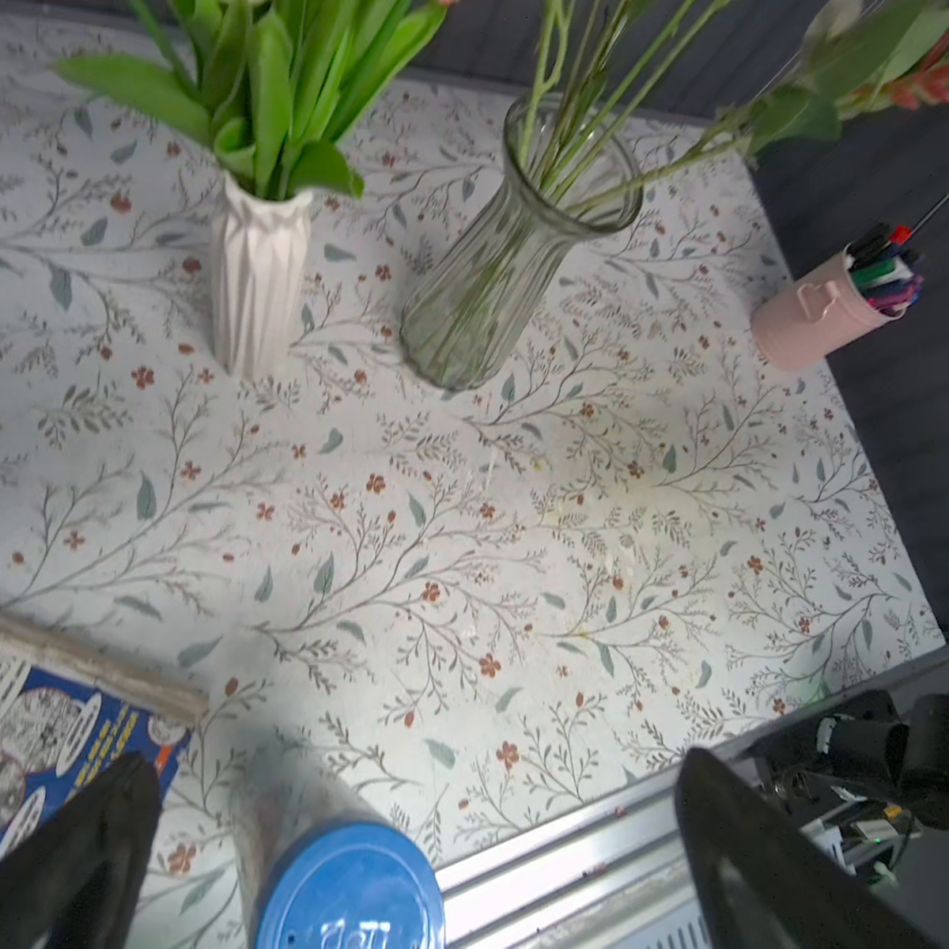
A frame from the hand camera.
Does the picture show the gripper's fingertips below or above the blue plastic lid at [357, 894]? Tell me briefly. In the picture, the gripper's fingertips are above the blue plastic lid at [357, 894].
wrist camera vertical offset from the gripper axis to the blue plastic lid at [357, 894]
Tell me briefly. Shift 0.109 m down to line up.
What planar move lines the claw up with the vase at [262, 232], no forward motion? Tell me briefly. Move 0.083 m left and 0.067 m up.
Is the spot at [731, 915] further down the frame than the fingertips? Yes.
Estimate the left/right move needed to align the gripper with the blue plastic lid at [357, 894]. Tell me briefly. About 0.018 m left, I think.
